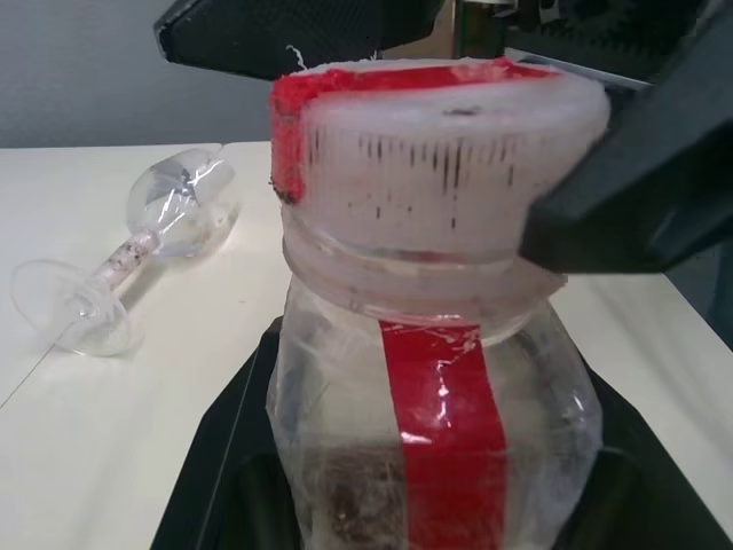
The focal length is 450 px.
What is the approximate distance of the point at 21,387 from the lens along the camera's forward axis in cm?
24.7

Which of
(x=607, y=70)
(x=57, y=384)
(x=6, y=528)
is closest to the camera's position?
(x=607, y=70)

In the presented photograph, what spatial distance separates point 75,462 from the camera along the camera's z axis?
20.7cm

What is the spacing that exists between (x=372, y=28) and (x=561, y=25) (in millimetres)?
39

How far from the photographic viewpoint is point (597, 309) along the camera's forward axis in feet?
0.90

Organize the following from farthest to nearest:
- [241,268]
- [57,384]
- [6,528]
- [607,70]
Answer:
[241,268], [57,384], [6,528], [607,70]

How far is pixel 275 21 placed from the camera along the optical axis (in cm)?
7.8

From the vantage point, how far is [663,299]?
275mm

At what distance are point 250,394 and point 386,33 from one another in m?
0.08

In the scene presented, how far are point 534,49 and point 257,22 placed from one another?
0.06 m

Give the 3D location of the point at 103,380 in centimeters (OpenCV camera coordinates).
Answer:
(-14.6, 5.8, 24.7)

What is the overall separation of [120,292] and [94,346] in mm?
60

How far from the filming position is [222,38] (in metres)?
0.07

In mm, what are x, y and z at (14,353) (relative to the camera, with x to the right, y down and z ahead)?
(-214, 46, 269)

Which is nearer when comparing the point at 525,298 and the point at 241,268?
the point at 525,298

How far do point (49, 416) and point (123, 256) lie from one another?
0.320 ft

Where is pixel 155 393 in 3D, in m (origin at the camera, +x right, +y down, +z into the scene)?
(-0.113, 0.062, 0.239)

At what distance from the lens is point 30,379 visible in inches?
9.89

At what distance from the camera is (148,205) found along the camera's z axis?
306 mm

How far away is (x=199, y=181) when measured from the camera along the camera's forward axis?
1.059ft

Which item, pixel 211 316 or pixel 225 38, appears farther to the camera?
pixel 211 316

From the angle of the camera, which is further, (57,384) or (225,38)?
(57,384)
